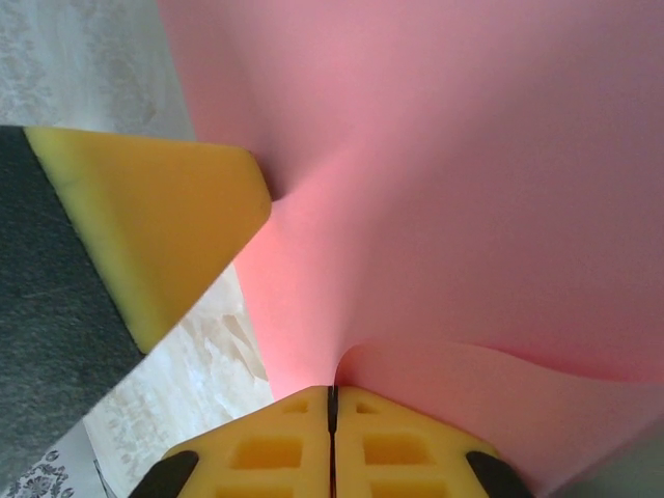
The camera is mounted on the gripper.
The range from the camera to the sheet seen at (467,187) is 2 inches.
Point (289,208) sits 3 inches from the camera.
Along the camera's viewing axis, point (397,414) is 3 inches out.
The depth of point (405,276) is 3 inches.
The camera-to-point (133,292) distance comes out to 2 inches.
